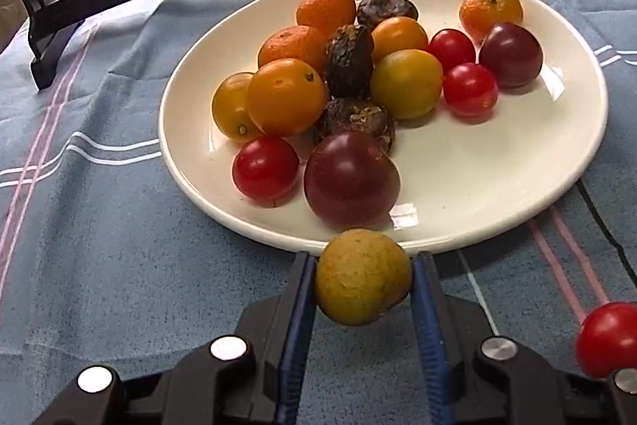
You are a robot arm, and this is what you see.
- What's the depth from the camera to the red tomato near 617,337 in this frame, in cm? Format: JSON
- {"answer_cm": 10.9}
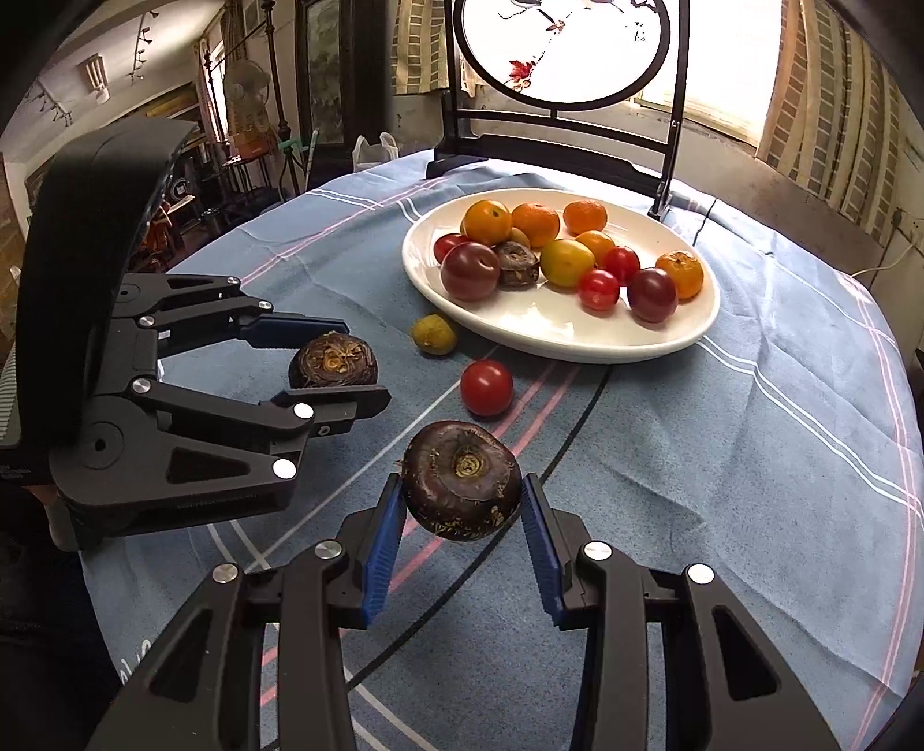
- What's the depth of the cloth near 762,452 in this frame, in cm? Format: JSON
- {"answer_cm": 16.2}
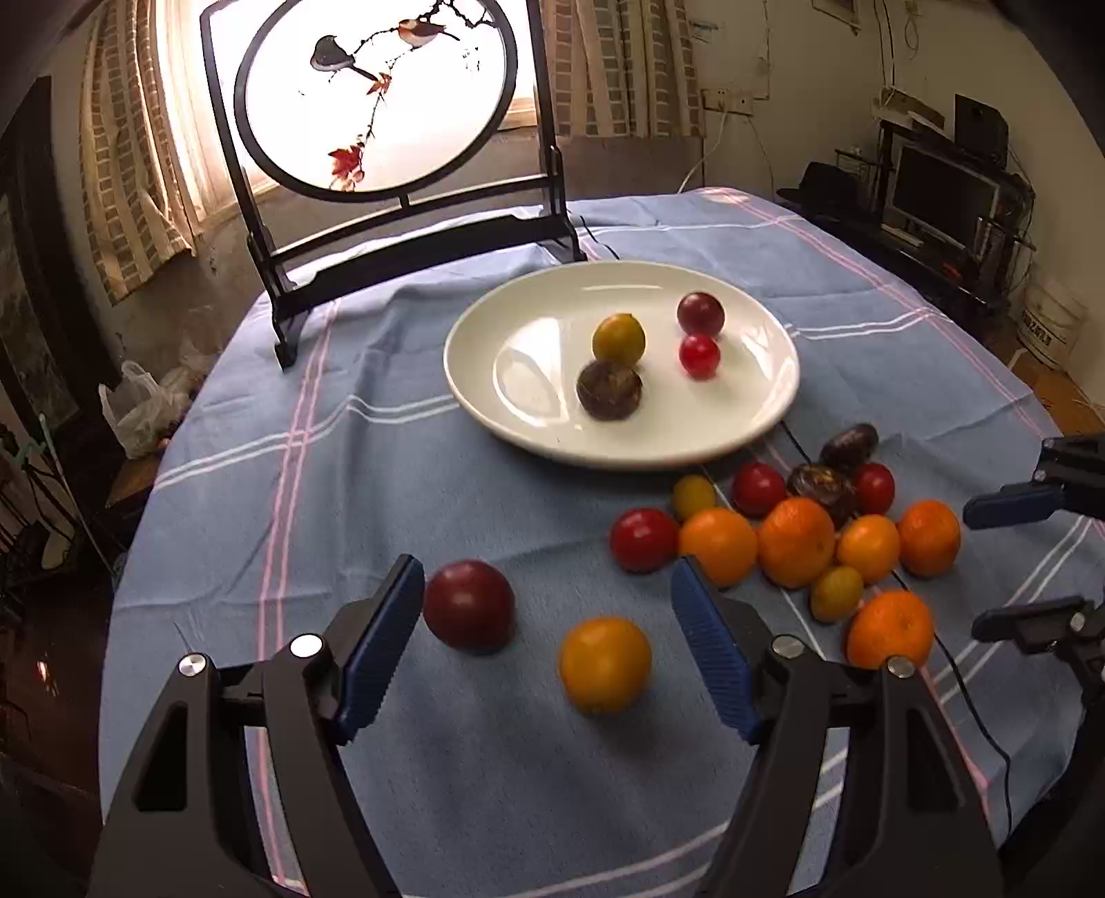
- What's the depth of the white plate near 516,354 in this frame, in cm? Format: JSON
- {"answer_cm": 32.4}
